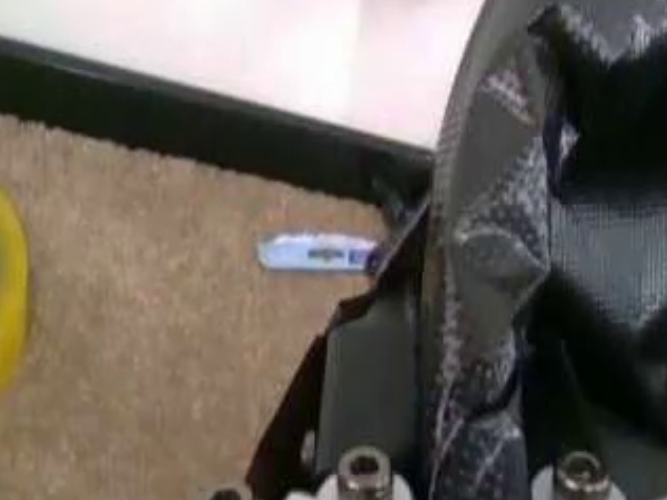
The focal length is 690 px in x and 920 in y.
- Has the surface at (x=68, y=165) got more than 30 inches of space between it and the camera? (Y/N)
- N.
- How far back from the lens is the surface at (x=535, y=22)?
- Approximately 4.5 inches.
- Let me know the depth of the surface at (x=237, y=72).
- Approximately 18.9 inches.
